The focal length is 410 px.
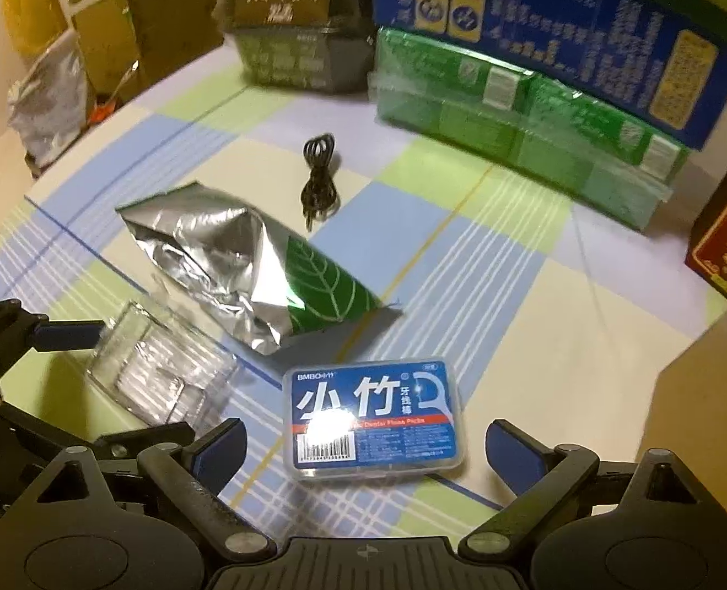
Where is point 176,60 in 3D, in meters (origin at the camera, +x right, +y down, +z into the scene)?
(-0.527, -0.676, 0.950)

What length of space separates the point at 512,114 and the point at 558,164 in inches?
2.11

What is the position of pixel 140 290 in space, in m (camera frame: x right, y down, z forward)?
(-0.157, -0.006, 0.262)

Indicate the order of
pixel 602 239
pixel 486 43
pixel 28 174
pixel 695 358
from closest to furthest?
pixel 695 358
pixel 486 43
pixel 602 239
pixel 28 174

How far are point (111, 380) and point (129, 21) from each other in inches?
39.46

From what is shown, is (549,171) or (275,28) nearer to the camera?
(549,171)

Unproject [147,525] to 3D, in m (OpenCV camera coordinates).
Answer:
(-0.036, 0.038, 0.054)

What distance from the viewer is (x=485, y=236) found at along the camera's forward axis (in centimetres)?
28.3

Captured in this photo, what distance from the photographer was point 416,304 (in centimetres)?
25.2

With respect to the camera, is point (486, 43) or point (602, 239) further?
point (602, 239)

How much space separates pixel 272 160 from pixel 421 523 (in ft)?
0.97

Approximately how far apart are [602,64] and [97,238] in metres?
0.41

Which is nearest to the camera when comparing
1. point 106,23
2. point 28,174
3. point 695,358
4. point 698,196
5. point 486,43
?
point 695,358

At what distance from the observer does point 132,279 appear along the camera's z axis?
267mm

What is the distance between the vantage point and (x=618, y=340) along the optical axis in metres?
0.23

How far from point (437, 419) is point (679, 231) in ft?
1.00

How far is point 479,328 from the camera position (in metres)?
0.24

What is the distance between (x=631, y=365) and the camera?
0.22 meters

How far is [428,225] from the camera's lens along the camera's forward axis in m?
0.29

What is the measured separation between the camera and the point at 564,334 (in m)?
0.24

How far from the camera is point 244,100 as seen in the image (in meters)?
0.40

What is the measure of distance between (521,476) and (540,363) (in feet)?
0.46

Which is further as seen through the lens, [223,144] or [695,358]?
[223,144]
